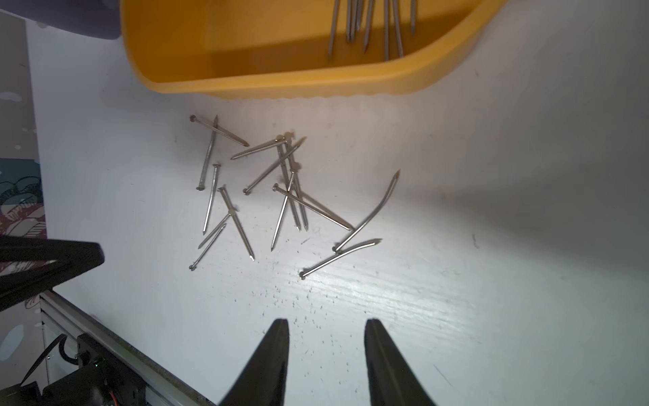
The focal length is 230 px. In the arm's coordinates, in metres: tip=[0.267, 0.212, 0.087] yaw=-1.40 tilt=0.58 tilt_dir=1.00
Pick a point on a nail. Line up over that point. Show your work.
Nail: pixel (375, 241)
Where the gripper would land: (373, 266)
Offset right in the image ≈ 0.001 m
Offset up in the image ≈ 0.018 m
Image right, in the arm's axes = (cos(yaw), sin(yaw)) = (cos(-1.40), sin(-1.40)) = (0.170, -0.985)
Image up, in the arm's axes = (-sin(yaw), cos(yaw)) = (0.985, 0.170)
Move = offset right * image right + offset up * image up = 0.001 * (0.170, -0.985) + 0.018 * (0.985, 0.170) = (0.018, 0.002) m
Target = tip + move = (0.267, 0.212) + (0.018, 0.002) = (0.285, 0.214) m
Length of the move = sqrt(0.018^2 + 0.002^2) = 0.018 m
Lined up already (within 0.02 m)? 0.018 < 0.02, so yes
